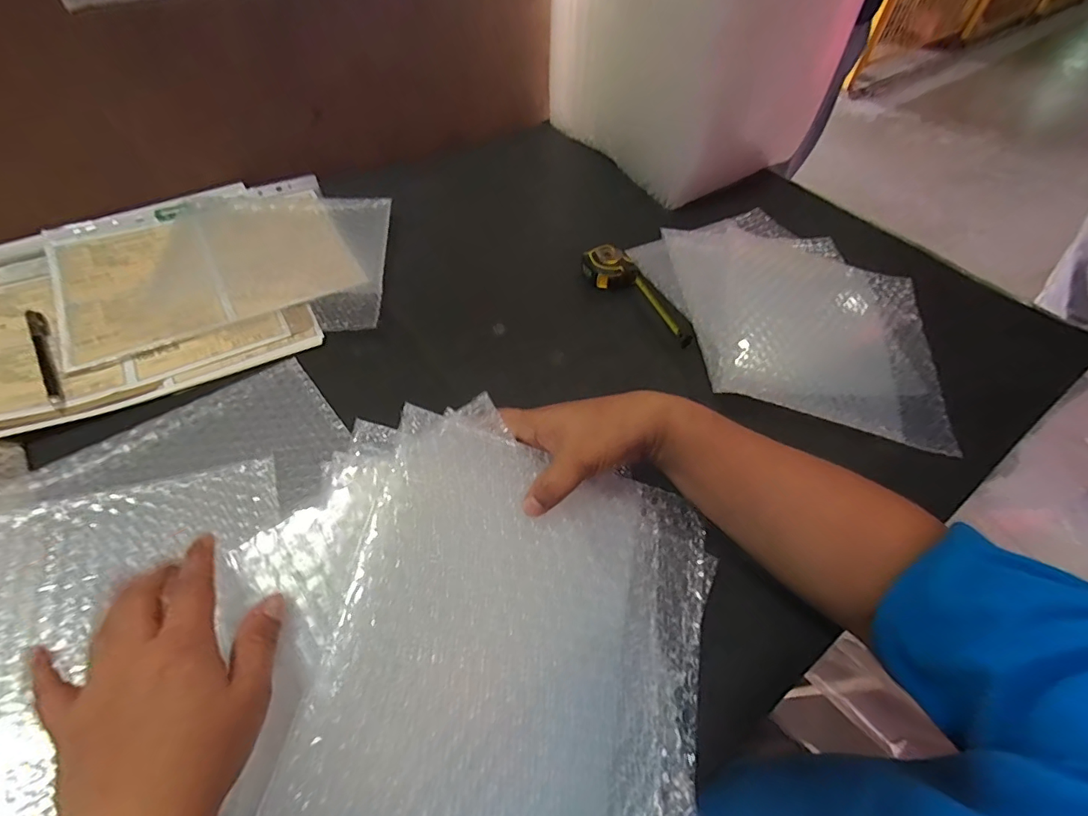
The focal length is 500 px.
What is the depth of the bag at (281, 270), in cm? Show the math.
Opposite edges: (171, 221), (388, 231)
True span across the line of sight: about 25.2 cm
Span in the image = sqrt((388 - 171)^2 + (231 - 221)^2) = 217 px
Depth = focal length * true span / span in the image = 500 * 25.2 / 217 = 58.1 cm
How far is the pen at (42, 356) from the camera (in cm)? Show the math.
Opposite edges: (34, 310), (59, 403)
True span across the line of sight: about 9.3 cm
Span in the image = sqrt((59 - 34)^2 + (403 - 310)^2) = 96 px
Depth = focal length * true span / span in the image = 500 * 9.3 / 96 = 48.4 cm
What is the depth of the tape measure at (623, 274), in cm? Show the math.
Opposite edges: (596, 246), (682, 346)
True span across the line of sight: about 14.9 cm
Span in the image = sqrt((682 - 596)^2 + (346 - 246)^2) = 132 px
Depth = focal length * true span / span in the image = 500 * 14.9 / 132 = 56.4 cm
